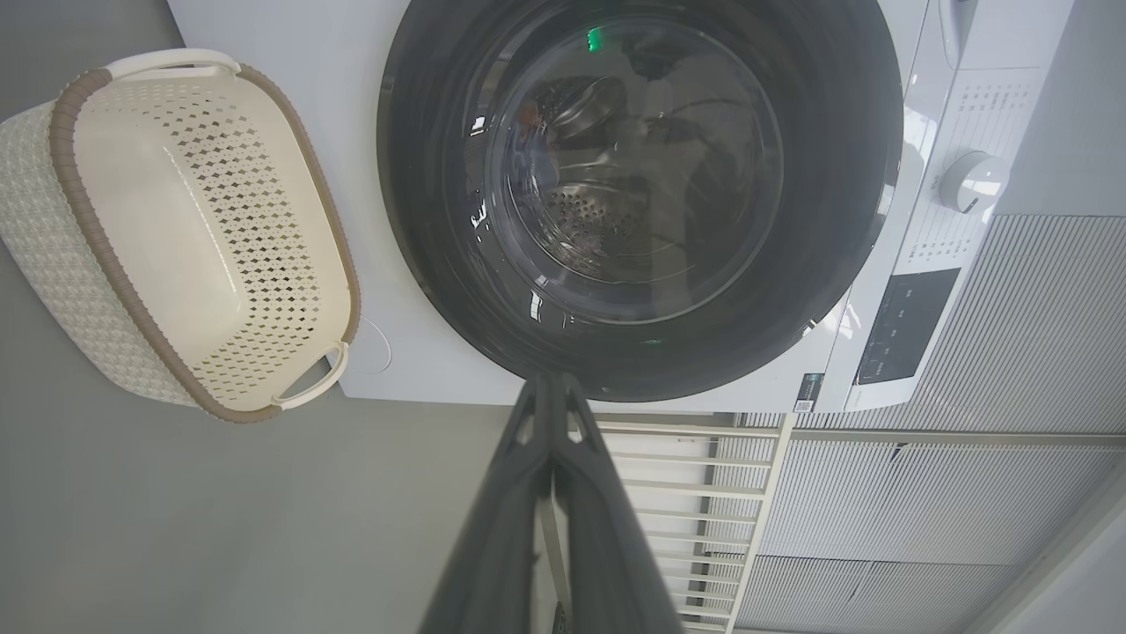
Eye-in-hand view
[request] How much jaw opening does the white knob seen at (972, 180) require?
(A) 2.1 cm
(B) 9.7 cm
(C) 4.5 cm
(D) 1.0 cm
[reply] C
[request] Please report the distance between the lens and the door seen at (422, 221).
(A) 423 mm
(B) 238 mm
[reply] A
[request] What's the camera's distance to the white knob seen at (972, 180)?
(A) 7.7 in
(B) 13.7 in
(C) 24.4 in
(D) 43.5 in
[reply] B
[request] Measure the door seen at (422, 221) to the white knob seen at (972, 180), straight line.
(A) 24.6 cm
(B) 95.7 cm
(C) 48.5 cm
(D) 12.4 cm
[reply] C
